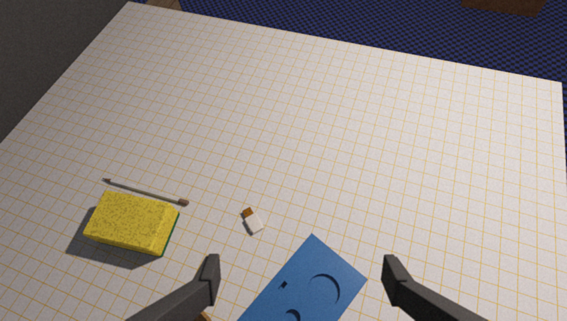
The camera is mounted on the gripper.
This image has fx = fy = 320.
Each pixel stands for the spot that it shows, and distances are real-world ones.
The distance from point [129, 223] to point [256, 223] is 6.0 inches.
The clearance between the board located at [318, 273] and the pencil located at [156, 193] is 6.0 inches.
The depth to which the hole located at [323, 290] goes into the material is 0.2 inches.
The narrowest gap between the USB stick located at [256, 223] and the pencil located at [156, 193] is 3.0 inches.
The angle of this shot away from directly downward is 30 degrees.
